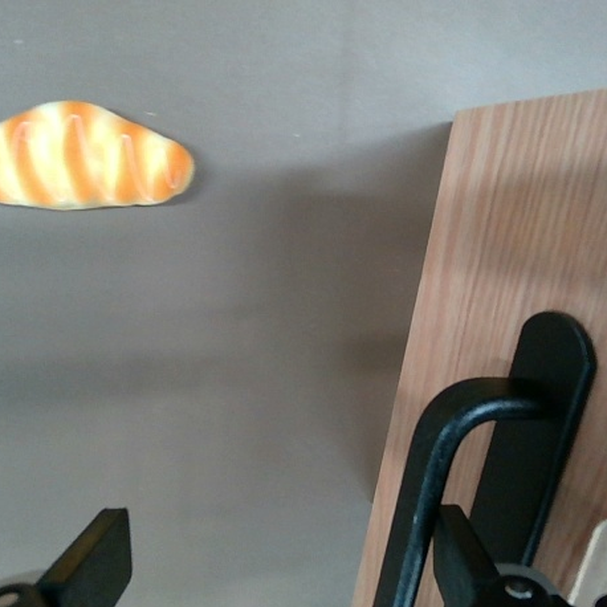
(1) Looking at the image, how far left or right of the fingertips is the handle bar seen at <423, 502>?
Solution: right 1.8 inches
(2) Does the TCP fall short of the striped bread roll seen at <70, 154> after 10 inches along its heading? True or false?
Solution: false
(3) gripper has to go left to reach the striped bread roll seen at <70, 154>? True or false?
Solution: true
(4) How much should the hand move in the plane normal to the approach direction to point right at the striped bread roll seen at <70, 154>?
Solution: left 5.0 inches, up 5.0 inches
